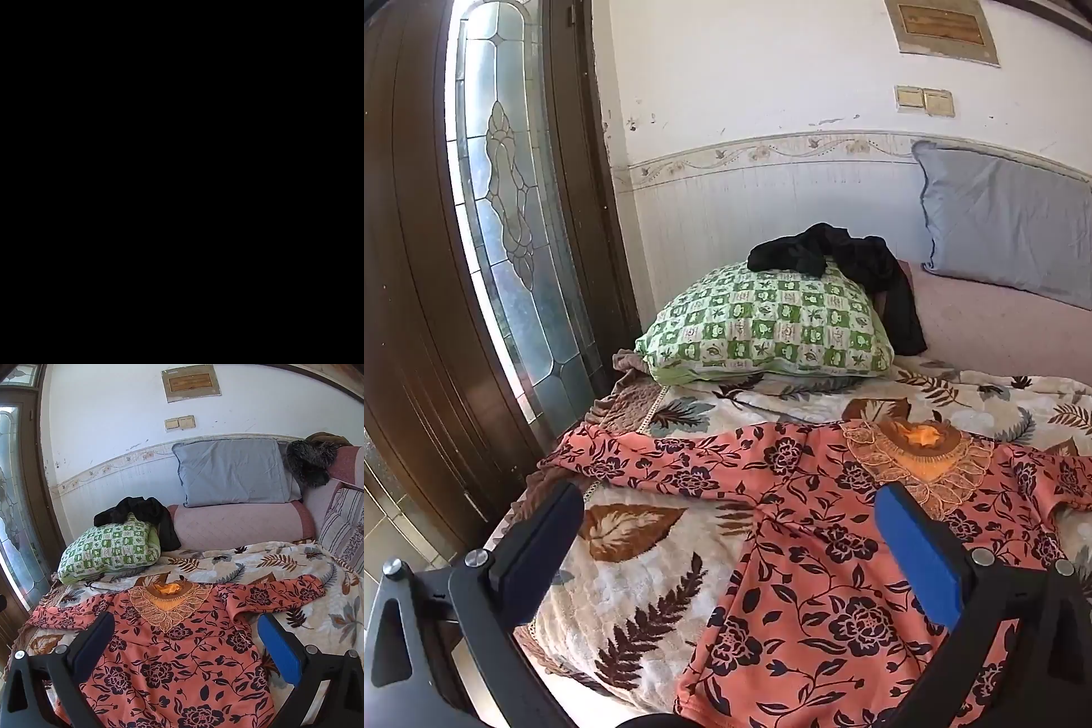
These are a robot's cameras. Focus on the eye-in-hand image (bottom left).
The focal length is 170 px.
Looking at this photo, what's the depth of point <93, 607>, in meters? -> 0.508 meters
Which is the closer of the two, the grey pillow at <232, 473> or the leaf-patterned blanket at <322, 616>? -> The leaf-patterned blanket
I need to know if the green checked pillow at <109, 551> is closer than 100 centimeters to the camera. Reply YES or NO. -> YES
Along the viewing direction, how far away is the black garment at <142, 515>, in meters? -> 0.813 meters
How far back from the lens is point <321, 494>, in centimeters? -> 66.9 centimeters
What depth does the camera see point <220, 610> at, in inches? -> 18.1 inches
